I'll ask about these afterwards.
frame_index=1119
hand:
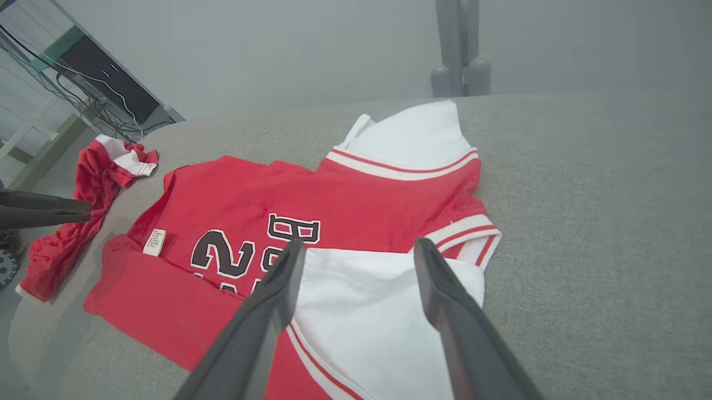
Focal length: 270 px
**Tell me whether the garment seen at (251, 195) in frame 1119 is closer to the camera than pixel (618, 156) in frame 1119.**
Nope

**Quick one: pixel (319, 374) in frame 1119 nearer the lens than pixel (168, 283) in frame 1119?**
Yep

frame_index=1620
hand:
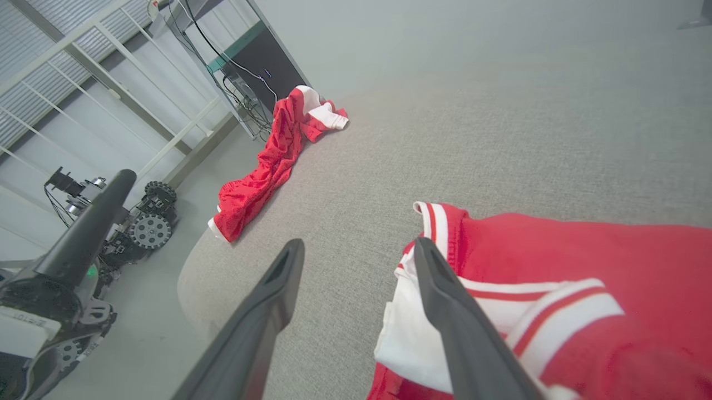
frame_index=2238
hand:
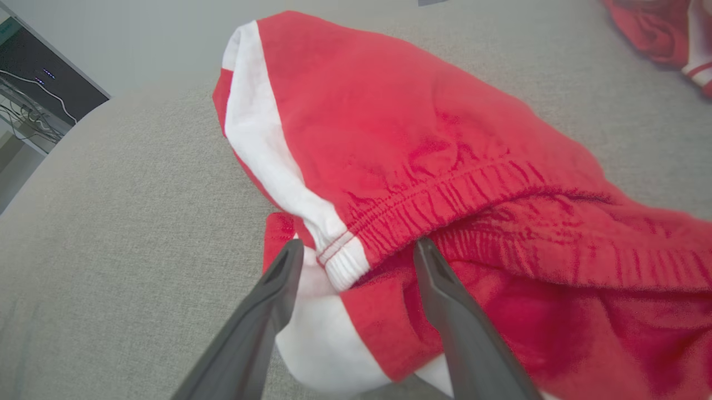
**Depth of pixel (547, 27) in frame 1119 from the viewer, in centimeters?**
45.2 cm

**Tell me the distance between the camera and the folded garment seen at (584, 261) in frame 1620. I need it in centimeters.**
12.0 cm

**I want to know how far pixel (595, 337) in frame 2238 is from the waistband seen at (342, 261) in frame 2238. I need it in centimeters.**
8.9 cm

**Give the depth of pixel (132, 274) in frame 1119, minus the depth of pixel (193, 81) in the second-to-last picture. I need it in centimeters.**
-190.1 cm

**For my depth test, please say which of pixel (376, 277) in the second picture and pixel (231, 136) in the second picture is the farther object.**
Pixel (231, 136) in the second picture

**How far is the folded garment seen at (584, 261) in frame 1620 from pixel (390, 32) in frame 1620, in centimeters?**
73.7 cm

